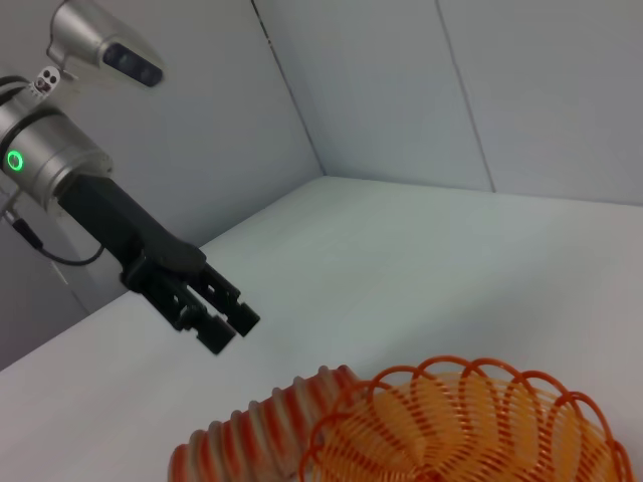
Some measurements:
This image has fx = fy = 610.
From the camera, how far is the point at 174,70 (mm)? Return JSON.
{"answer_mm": 932}
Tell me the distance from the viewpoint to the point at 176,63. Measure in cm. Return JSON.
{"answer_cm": 93.1}
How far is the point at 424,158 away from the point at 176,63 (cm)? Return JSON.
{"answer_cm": 41.5}
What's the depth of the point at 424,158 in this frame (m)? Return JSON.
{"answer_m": 0.793}
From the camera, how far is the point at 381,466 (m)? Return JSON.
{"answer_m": 0.396}
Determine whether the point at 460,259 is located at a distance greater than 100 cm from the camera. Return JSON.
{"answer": false}
